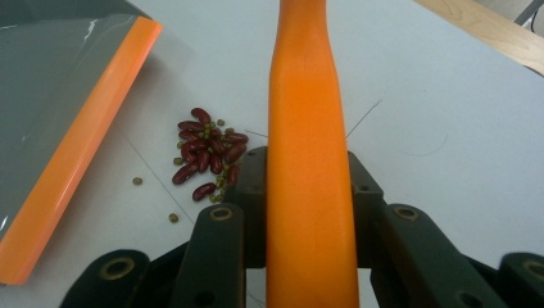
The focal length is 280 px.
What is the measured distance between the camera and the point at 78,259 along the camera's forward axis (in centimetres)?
14.8

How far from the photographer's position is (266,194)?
8.0cm

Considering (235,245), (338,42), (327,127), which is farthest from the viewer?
(338,42)

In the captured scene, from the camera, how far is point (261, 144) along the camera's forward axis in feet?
0.62

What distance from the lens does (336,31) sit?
0.25m

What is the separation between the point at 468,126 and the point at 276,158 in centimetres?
19.9

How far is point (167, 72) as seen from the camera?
0.21 meters

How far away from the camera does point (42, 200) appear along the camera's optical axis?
0.13 meters

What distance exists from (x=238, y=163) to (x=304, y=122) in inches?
4.00

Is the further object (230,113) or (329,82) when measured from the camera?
(230,113)

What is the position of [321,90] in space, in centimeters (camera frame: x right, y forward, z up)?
(1.6, 9.0, 2.0)

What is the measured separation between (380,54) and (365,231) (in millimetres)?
207

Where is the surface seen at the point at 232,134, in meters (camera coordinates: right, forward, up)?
(-0.026, 0.188, 0.013)

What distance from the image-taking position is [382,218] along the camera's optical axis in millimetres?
71

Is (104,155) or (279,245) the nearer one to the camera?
(279,245)

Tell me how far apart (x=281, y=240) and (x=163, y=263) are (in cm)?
2.9

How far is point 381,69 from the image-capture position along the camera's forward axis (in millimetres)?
233

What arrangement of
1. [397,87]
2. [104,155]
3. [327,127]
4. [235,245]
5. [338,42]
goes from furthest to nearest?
[338,42]
[397,87]
[104,155]
[327,127]
[235,245]

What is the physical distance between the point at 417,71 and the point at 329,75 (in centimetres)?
18.3

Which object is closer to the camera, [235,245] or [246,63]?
[235,245]

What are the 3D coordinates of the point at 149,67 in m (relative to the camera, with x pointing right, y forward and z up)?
(-0.094, 0.214, 0.067)

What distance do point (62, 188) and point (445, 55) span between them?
30.2 cm

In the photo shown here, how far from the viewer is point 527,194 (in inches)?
7.34
